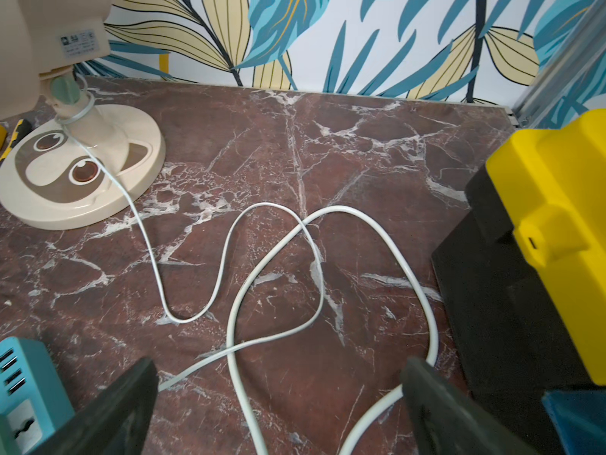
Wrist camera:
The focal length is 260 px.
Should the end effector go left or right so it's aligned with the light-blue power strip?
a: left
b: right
a
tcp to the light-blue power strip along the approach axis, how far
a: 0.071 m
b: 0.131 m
a
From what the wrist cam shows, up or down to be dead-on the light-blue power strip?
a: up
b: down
b
